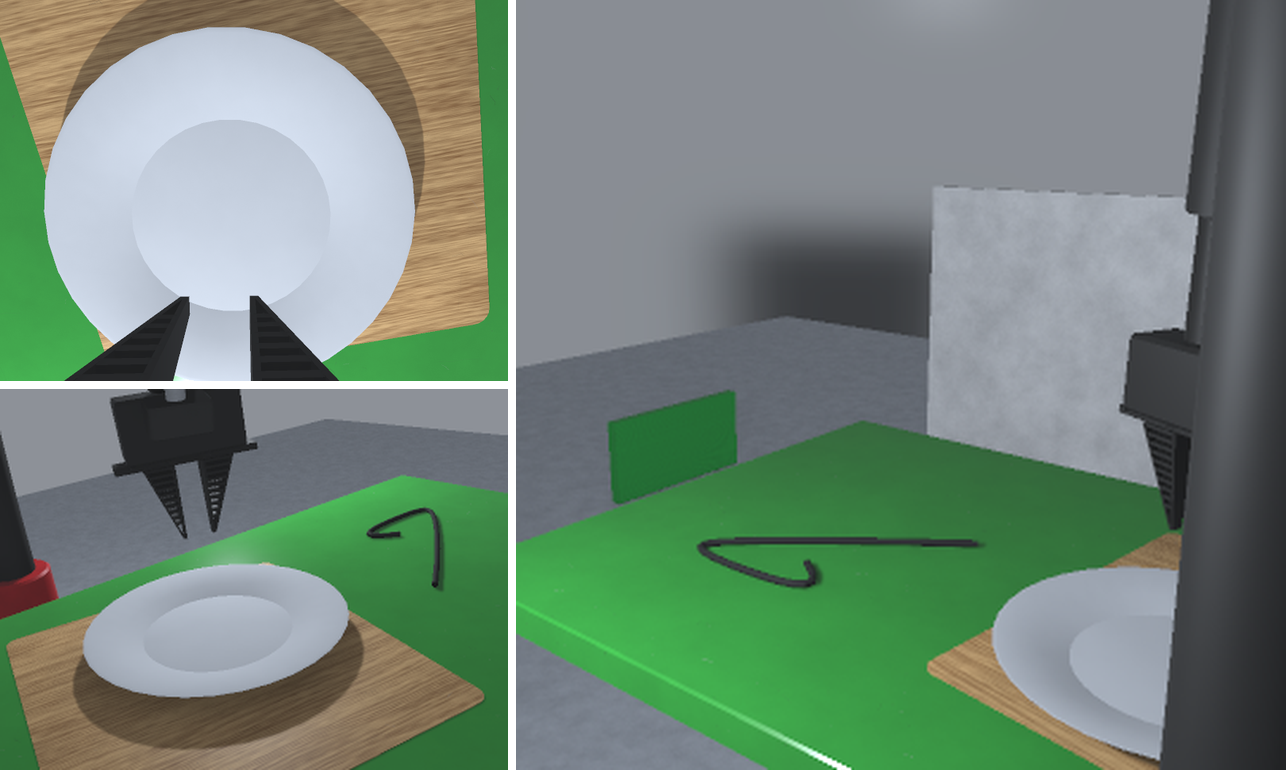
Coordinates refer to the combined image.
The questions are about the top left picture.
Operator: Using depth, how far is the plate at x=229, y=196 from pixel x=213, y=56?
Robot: 9.2 cm.
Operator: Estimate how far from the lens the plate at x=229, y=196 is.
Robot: 20.2 cm.
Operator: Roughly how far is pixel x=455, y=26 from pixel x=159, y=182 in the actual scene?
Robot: 22.5 cm.
